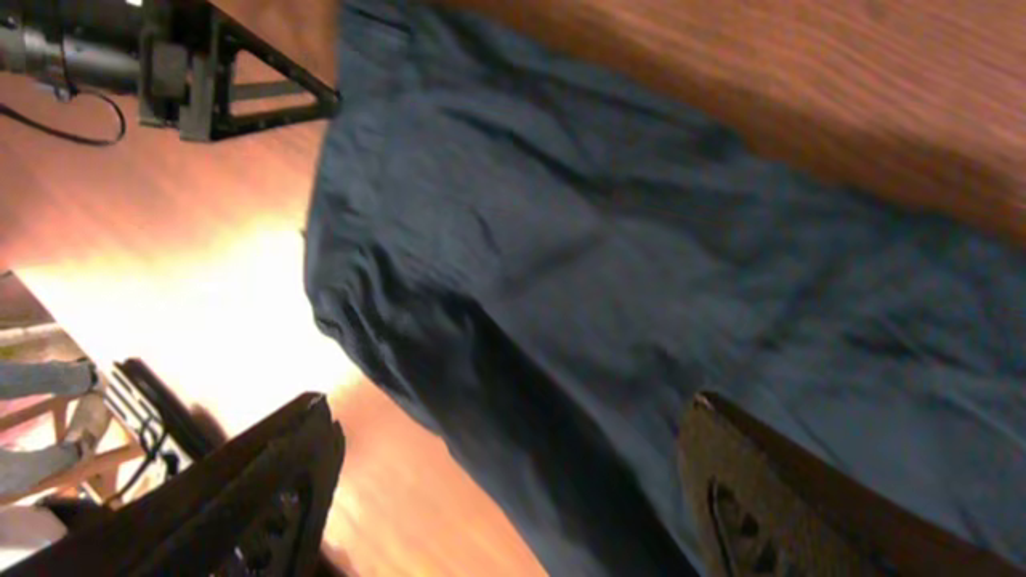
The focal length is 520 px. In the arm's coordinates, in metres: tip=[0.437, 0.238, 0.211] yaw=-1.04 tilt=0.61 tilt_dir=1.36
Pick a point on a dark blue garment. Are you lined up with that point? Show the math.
Dark blue garment: at (574, 266)
Where the gripper would land if lowered straight down: (690, 338)
Gap right in the image: about -0.068 m
Gap up in the image: about 0.040 m
Image right, in the arm's axes = (cos(yaw), sin(yaw)) = (cos(-1.04), sin(-1.04)) = (0.506, -0.862)
Image up, in the arm's axes = (-sin(yaw), cos(yaw)) = (0.862, 0.506)
Move = gap right * image right + gap up * image up = -0.068 * (0.506, -0.862) + 0.040 * (0.862, 0.506) = (0.000, 0.079) m
Goal = tip + move = (0.437, 0.238) + (0.000, 0.079) = (0.437, 0.317) m
Distance to move = sqrt(0.000^2 + 0.079^2) = 0.079 m
Lined up (within 0.02 m)? 0.079 >= 0.02, so no
